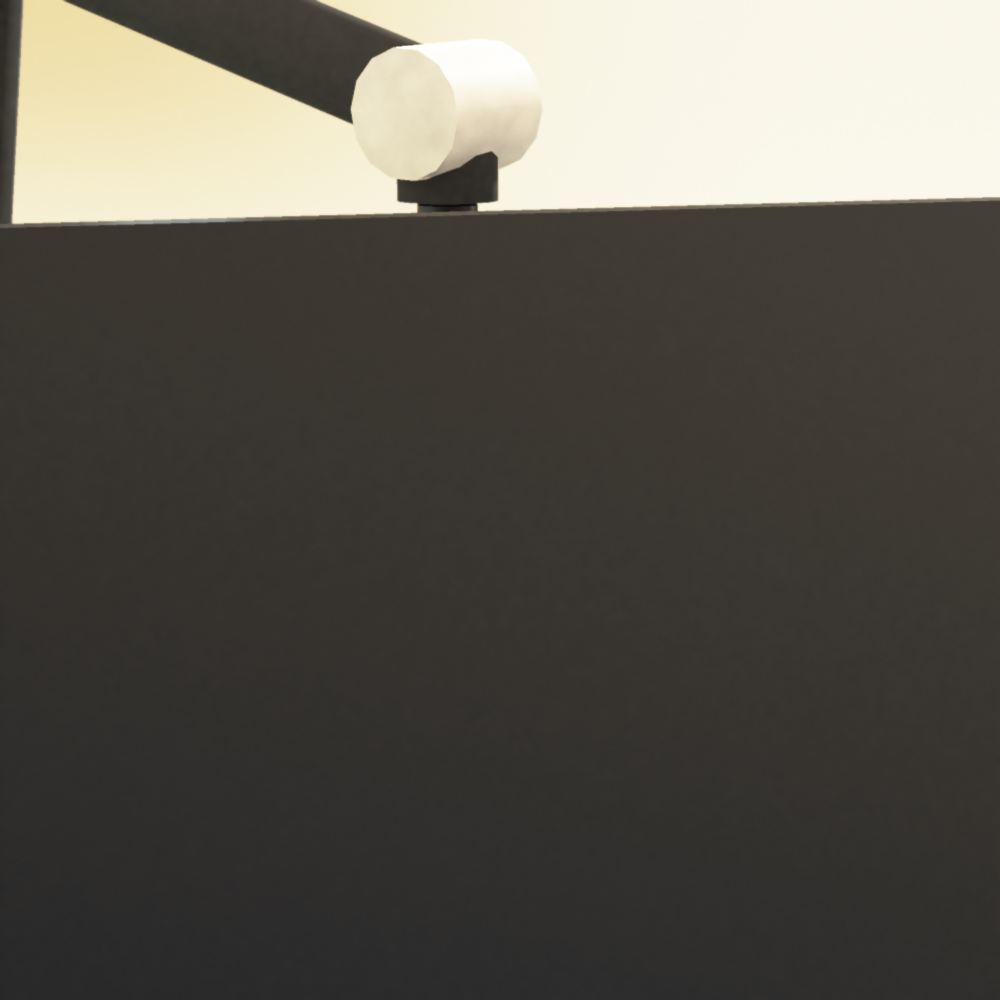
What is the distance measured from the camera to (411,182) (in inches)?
132.75

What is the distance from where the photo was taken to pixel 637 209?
327.4 centimetres

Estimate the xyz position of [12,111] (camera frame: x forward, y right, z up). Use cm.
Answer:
(365.8, -40.2, 32.1)

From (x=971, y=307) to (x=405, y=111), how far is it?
46.2 cm

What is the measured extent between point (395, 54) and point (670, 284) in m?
0.276

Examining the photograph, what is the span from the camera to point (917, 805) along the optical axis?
3.473 m

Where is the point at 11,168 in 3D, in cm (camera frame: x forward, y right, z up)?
(367.1, -40.4, 27.4)

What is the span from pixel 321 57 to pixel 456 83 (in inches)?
5.37

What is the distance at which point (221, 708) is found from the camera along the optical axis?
3200 mm

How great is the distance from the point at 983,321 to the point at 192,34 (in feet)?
2.158

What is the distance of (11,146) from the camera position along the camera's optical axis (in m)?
3.665

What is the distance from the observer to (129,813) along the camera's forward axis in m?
3.184

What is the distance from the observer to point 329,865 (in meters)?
3.261

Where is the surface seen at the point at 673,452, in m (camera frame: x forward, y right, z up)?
(3.320, 0.130, 0.036)

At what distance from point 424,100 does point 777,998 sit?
75.0cm

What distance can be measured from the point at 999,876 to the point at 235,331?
0.808 metres

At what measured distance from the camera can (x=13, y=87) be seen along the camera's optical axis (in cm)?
365.3

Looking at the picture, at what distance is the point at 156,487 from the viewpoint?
3.146 metres
